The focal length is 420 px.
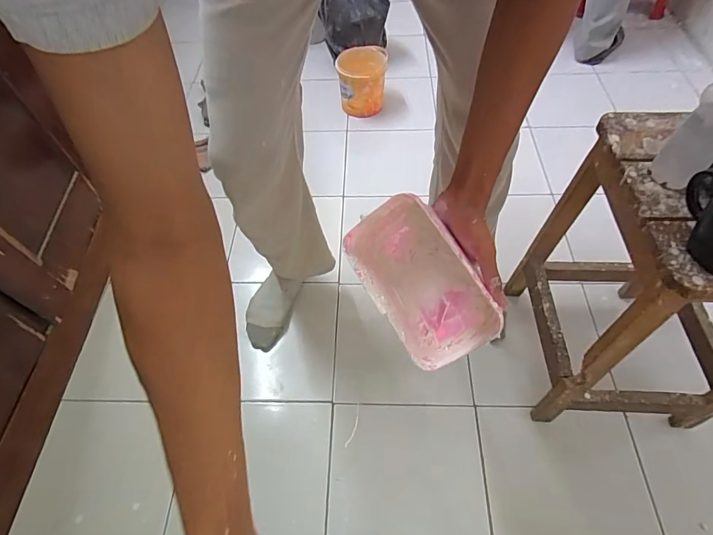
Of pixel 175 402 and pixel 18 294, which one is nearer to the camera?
pixel 175 402

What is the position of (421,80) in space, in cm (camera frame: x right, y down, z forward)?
(22.8, -65.8, 146.5)

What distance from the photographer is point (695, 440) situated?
0.81 metres

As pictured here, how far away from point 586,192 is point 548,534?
2.033 ft

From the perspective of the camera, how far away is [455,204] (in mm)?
488

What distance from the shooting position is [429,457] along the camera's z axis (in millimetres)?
845

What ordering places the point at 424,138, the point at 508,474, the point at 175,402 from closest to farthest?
the point at 175,402, the point at 508,474, the point at 424,138

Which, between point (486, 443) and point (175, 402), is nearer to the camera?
point (175, 402)

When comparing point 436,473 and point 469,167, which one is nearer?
point 469,167

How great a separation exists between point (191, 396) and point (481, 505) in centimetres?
67.6

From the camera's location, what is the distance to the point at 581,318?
1012 millimetres

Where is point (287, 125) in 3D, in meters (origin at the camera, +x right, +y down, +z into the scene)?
(-0.106, -0.217, 0.637)

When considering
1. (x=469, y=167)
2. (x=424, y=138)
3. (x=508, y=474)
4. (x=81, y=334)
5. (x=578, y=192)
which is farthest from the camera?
(x=424, y=138)

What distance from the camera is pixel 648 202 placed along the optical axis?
0.51 metres

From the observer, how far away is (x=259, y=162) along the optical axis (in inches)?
24.29

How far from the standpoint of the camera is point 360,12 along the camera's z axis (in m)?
1.43

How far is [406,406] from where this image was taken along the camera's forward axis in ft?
2.96

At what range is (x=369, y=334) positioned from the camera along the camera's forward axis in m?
0.98

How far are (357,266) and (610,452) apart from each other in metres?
0.72

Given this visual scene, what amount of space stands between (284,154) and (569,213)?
51.4cm

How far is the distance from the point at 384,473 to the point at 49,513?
65.7cm

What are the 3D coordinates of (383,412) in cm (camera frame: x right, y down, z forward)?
(5.9, 31.2, 89.5)

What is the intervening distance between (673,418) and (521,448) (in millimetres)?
311
